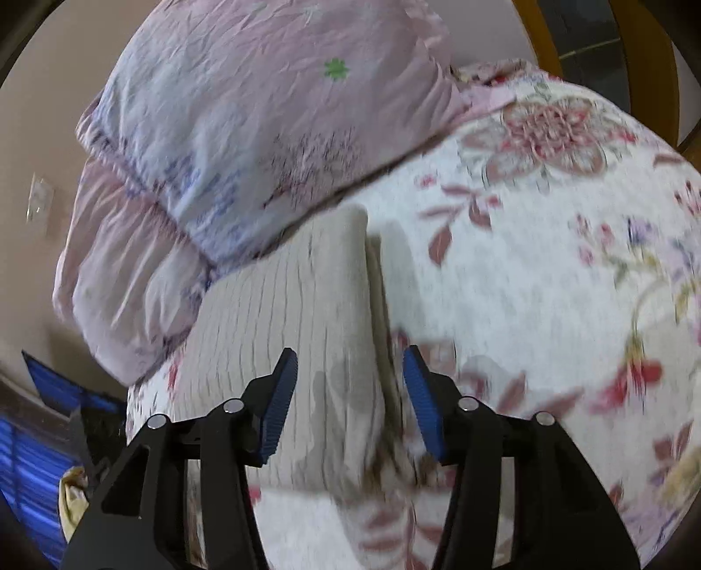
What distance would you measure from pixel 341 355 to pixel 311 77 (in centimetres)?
24.9

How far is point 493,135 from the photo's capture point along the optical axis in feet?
0.734

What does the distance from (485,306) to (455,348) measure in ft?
0.111

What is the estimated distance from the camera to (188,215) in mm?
312

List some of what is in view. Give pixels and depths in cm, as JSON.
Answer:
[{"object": "beige knitted garment", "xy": [302, 333], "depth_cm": 18.8}, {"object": "floral bedspread", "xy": [547, 285], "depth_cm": 13.7}]

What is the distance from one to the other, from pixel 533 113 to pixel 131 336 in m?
0.704

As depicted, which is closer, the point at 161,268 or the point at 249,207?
the point at 249,207

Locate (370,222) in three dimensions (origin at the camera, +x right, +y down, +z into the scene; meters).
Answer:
(0.021, -0.064, 0.268)

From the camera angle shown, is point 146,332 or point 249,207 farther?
point 146,332

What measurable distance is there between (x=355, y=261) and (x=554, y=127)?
247 mm

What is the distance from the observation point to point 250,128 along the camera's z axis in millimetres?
233

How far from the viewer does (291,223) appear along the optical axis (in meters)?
0.341

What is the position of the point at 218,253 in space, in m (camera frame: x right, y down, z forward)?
(-0.187, -0.045, 0.352)

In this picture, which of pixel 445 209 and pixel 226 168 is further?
pixel 226 168

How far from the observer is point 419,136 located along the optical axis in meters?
0.262

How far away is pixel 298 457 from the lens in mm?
143

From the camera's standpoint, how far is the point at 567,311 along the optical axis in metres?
0.121

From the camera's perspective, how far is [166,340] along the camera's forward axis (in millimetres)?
424
